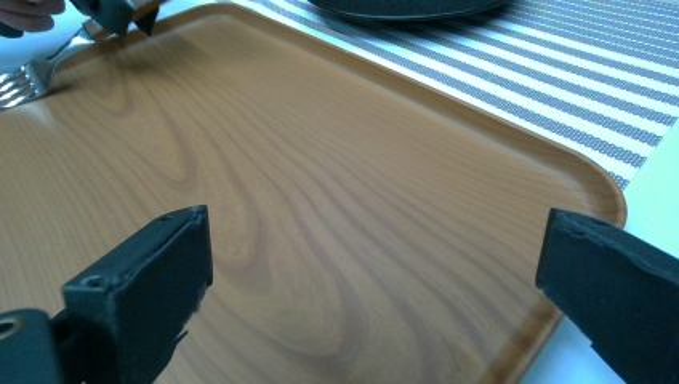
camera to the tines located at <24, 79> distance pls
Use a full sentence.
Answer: From the viewpoint of this photo, the tines located at <24, 79> is 26.7 centimeters away.
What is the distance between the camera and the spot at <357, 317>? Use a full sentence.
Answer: The estimated depth of the spot at <357, 317> from the camera is 13.2 centimeters.
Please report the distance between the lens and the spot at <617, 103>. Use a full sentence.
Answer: The camera is separated from the spot at <617, 103> by 20.9 centimeters.
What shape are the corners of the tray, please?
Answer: Rounded
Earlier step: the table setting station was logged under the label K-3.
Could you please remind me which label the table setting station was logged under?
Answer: K-3
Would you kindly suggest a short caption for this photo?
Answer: Gripper above an empty wood-grain tray
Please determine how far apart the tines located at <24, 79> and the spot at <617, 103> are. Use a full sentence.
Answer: As the crow flies, the tines located at <24, 79> to the spot at <617, 103> is 41.7 centimeters.
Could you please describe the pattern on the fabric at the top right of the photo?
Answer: It has alternating white and bluish-grey stripes.
